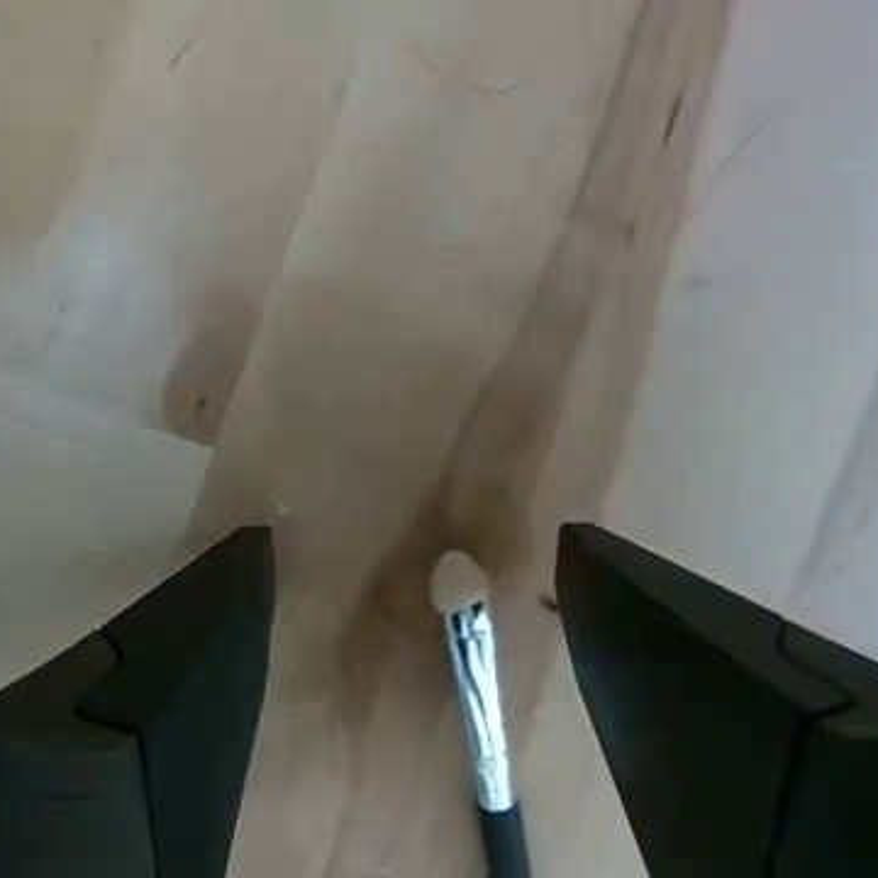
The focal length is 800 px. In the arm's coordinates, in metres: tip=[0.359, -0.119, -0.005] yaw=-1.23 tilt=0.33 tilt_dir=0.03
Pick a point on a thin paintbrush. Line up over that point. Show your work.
Thin paintbrush: at (476, 710)
Spot straight below the gripper: (425, 558)
Offset right in the image ~ 0.007 m
Offset up in the image ~ -0.022 m
Image right, in the arm's axes = (cos(yaw), sin(yaw)) = (cos(-1.23), sin(-1.23)) = (0.334, -0.942)
Image up, in the arm's axes = (-sin(yaw), cos(yaw)) = (0.942, 0.334)
Move = offset right * image right + offset up * image up = 0.007 * (0.334, -0.942) + (-0.022) * (0.942, 0.334) = (-0.018, -0.014) m
Target = tip + move = (0.359, -0.119) + (-0.018, -0.014) = (0.341, -0.133) m
Length of the move = sqrt((-0.018)**2 + (-0.014)**2) = 0.023 m
Already lined up (within 0.02 m)? 0.023 >= 0.02, so no
